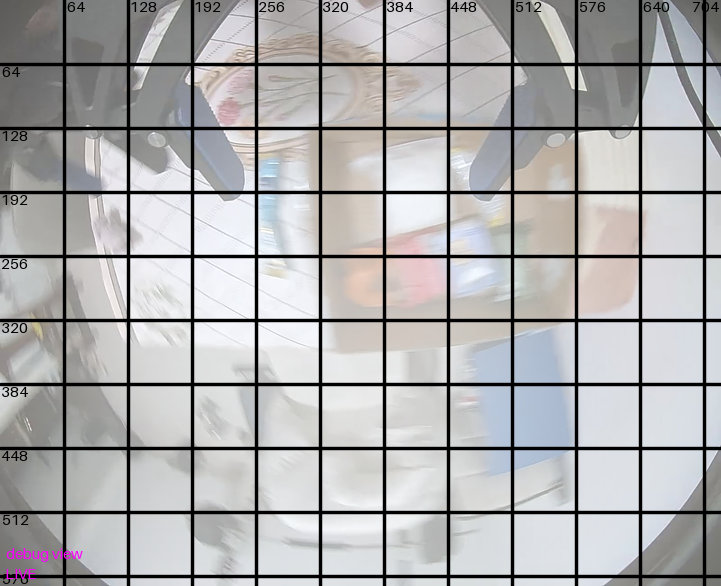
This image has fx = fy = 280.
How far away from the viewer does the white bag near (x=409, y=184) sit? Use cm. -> Approx. 29.8 centimetres
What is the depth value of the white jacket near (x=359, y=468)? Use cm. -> Approx. 64.8 centimetres
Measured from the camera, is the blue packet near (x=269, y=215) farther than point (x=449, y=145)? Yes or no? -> Yes
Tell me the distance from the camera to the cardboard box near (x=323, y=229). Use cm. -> Approx. 30.5 centimetres
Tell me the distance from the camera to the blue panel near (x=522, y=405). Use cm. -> Approx. 67.0 centimetres
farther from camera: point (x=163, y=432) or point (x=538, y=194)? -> Point (x=163, y=432)
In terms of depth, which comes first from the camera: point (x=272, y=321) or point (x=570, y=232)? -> Point (x=570, y=232)
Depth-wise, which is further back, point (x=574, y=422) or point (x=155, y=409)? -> Point (x=155, y=409)
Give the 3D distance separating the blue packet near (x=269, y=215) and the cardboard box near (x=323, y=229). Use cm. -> Approx. 10.8 centimetres
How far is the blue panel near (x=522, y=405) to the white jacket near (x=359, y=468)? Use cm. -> Approx. 51.6 centimetres
